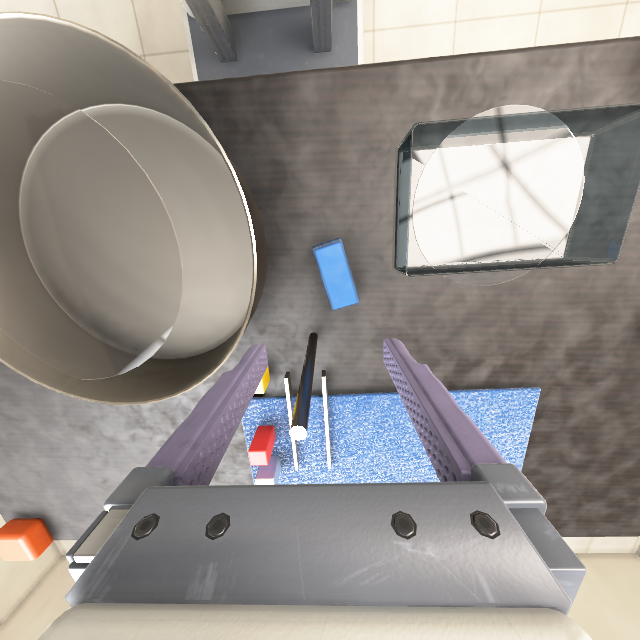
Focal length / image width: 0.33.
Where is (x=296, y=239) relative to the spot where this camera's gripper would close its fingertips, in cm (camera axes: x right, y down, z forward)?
(-4.2, -15.5, 22.6)

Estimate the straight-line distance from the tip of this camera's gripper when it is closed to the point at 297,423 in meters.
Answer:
0.087

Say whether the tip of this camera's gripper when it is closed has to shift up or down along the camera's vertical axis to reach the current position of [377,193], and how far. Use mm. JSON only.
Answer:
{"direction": "up", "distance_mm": 219}

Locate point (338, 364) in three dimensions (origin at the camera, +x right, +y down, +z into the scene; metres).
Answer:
(0.036, 0.086, 0.457)

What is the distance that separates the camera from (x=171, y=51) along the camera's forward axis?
93.3 cm

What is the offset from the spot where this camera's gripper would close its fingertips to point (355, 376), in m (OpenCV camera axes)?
(0.066, 0.087, 0.297)

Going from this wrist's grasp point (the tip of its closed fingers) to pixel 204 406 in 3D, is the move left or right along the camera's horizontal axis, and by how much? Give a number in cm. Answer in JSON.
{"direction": "left", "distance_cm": 5.3}

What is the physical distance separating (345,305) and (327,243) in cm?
10.0

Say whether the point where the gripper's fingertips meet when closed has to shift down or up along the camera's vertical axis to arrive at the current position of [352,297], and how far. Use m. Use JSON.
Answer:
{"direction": "up", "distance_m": 0.058}

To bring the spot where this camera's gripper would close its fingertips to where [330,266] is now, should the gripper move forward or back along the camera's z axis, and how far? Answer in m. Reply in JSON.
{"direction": "forward", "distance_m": 0.195}

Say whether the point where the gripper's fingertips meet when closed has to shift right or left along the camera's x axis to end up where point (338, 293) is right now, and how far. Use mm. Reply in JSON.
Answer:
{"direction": "right", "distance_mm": 26}

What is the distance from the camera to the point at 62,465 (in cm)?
55.7

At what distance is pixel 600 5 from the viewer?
2.809 ft

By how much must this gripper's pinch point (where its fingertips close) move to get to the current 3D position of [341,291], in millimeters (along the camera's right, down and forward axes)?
(31, -67, 206)

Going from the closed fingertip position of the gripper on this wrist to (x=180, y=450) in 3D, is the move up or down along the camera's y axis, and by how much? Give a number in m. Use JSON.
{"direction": "down", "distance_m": 0.021}

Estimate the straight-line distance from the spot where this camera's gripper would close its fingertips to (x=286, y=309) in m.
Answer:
0.272

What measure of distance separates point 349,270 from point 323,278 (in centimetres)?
4.5

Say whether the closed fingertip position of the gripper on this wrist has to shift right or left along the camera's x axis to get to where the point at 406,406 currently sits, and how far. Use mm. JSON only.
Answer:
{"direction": "right", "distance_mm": 38}

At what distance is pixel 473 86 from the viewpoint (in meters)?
0.326

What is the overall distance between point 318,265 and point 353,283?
0.063 meters
